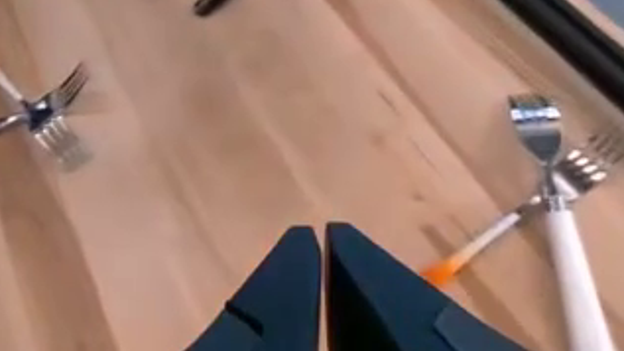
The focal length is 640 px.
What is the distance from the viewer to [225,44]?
0.451 meters

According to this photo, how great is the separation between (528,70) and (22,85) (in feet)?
1.155

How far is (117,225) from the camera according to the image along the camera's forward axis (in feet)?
1.268

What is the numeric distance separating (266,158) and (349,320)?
0.318m

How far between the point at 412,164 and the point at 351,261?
302 millimetres

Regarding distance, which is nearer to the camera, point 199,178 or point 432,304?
point 432,304

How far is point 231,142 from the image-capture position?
0.408 metres

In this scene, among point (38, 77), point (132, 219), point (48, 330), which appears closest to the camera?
point (48, 330)

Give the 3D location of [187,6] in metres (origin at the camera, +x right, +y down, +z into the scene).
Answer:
(-0.095, -0.128, 0.475)

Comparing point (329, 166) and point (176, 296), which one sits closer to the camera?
point (176, 296)

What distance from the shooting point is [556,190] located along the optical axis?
0.365 metres

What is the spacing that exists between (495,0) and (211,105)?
0.206m

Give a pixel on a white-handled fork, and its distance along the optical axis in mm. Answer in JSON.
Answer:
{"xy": [575, 280], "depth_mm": 334}

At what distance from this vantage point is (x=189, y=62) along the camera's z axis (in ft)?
1.467

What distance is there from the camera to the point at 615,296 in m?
0.336

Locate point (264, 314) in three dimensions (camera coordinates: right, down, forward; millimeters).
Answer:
(-5, 16, 73)

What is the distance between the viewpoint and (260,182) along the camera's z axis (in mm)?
391

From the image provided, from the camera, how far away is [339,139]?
1.316ft
